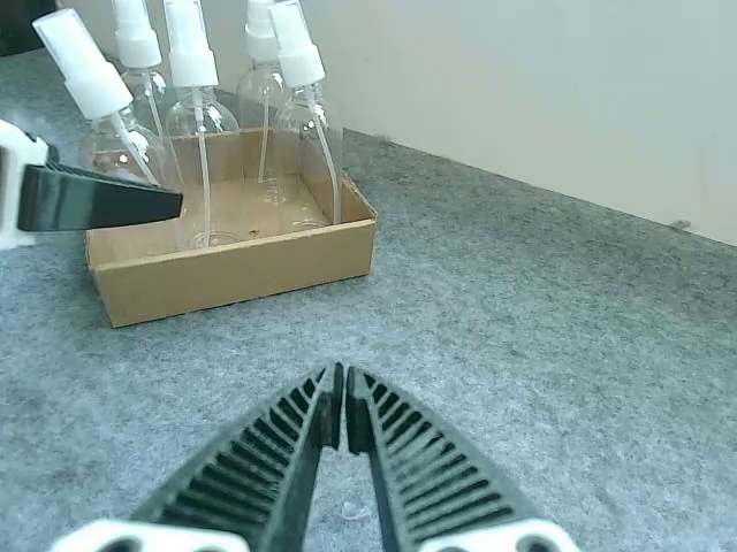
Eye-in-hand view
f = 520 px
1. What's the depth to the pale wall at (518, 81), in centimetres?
Its depth is about 41.6 cm.
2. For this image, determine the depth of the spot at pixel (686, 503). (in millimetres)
The depth is 228 mm.
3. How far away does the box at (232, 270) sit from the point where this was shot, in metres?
0.282 m or so.
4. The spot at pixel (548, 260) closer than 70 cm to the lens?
Yes
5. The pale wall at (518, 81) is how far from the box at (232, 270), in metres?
Somewhere around 0.279 m.
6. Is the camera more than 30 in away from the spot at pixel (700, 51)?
No
